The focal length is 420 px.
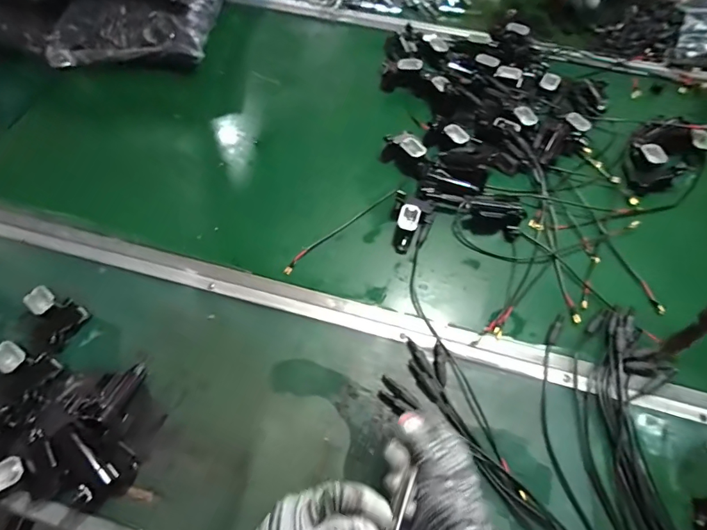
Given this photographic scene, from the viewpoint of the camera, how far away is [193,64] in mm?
775

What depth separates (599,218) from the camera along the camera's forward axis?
2.063 feet

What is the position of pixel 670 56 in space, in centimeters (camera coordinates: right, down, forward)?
(61.3, -40.3, 81.0)

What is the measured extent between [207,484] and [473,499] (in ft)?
0.898

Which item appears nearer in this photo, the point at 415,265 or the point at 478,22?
the point at 415,265

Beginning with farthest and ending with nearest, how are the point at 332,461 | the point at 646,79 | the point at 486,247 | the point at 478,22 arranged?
the point at 478,22, the point at 646,79, the point at 486,247, the point at 332,461

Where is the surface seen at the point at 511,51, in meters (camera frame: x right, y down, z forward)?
(0.289, -0.390, 0.765)

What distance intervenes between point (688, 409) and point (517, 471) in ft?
0.714

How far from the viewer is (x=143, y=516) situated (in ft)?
1.400

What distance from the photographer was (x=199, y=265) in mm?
576

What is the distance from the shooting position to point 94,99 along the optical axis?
813 millimetres

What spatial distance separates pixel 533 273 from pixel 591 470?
0.806 feet

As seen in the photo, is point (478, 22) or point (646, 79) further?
point (478, 22)

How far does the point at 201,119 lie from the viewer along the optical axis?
890mm

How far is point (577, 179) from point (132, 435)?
0.712 meters

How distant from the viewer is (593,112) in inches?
28.88

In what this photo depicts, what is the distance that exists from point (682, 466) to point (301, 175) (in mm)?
606

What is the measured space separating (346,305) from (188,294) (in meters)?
0.212

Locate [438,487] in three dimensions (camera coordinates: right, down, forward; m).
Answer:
(0.071, 0.184, 0.346)

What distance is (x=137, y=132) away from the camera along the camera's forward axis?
33.71 inches

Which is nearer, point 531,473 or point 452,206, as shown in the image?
point 531,473

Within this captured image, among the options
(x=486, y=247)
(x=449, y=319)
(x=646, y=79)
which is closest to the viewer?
(x=449, y=319)

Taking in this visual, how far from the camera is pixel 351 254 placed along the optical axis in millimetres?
590
